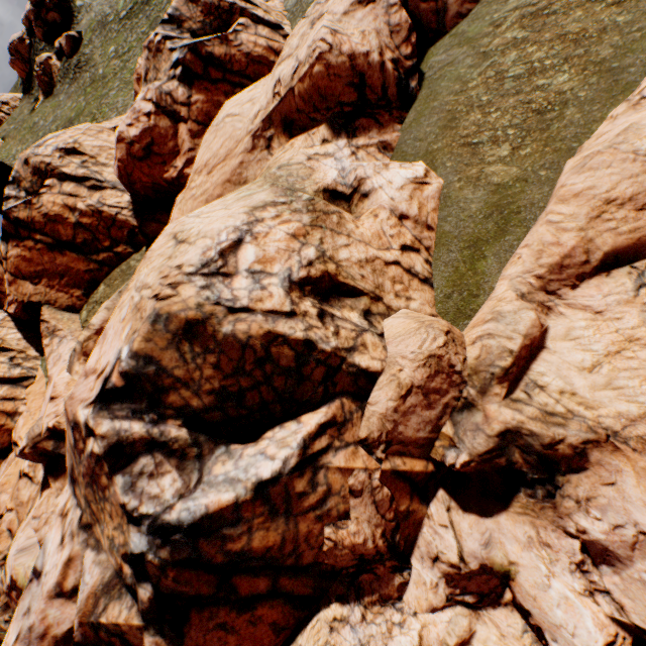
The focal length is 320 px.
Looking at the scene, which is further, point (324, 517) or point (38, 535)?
point (38, 535)

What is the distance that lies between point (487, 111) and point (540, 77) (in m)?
1.90

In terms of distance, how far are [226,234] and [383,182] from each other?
6.72 meters

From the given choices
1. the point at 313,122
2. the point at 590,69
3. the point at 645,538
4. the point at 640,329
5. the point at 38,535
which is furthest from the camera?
the point at 38,535

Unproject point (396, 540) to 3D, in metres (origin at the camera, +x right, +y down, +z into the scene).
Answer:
(1.73, 5.14, 7.64)

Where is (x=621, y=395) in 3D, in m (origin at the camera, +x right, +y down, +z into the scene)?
(5.85, 1.42, 6.34)

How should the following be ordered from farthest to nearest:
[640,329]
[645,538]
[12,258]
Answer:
1. [12,258]
2. [640,329]
3. [645,538]

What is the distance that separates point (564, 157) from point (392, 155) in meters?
6.04

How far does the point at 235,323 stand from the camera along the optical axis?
24.8ft

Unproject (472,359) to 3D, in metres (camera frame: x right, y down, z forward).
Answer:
(3.63, 0.89, 7.82)

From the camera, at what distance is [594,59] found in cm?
1072

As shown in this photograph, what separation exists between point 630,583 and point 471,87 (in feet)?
51.6

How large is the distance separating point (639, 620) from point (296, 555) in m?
6.41

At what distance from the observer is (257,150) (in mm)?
15891

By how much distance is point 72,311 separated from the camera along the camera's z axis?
24453 millimetres

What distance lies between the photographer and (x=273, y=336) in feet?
24.9

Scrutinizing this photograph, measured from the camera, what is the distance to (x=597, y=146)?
770 centimetres

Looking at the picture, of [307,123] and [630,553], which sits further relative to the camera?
[307,123]

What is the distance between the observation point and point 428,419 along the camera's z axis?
7.76 meters

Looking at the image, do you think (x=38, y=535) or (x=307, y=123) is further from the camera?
(x=38, y=535)

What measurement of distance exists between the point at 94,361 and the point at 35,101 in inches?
2885

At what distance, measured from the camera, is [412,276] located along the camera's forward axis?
35.0ft

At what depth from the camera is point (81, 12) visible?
50.4 metres
